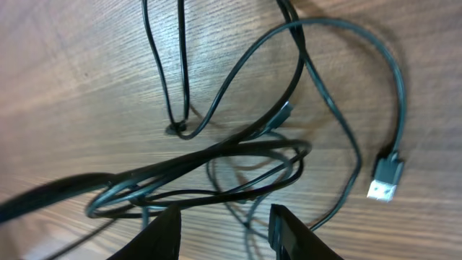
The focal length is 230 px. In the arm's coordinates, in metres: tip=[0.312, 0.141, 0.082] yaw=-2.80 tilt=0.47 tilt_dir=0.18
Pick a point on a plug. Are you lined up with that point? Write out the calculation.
Plug: pixel (388, 165)
Spot straight below the gripper: (285, 138)
Error right in the image ≈ 0.065 m
Error up in the image ≈ -0.004 m
Image right, in the arm's axes = (cos(yaw), sin(yaw)) = (cos(-2.80), sin(-2.80)) = (-0.942, -0.335)
Image up, in the arm's axes = (-sin(yaw), cos(yaw)) = (0.335, -0.942)
Move = error right · image right + error up · image up = 0.065 · (-0.942, -0.335) + (-0.004) · (0.335, -0.942) = (-0.063, -0.018) m
Goal = tip + move = (0.312, 0.141) + (-0.063, -0.018) = (0.249, 0.123) m
Length of the move = √((-0.063)² + (-0.018)²) = 0.066 m
Lined up (within 0.02 m)? 0.066 ≥ 0.02, so no
